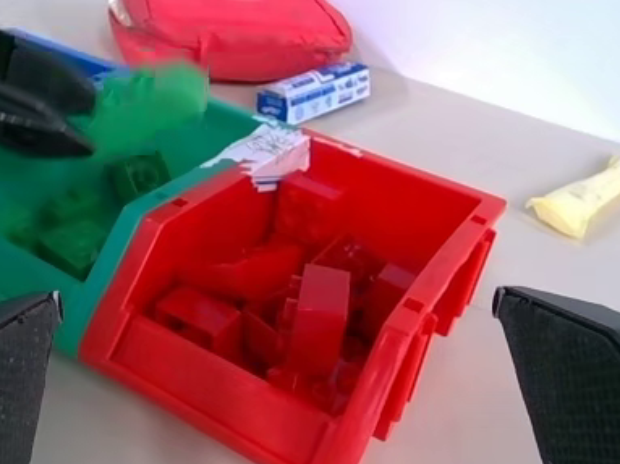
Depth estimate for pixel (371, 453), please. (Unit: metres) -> The camera is 0.267 m from pixel (371, 453).
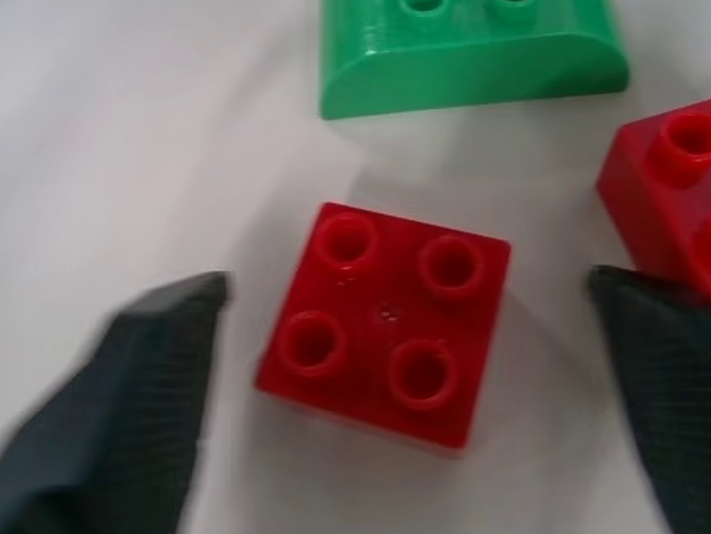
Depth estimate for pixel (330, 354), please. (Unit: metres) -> The camera is 0.088 m from pixel (330, 354).
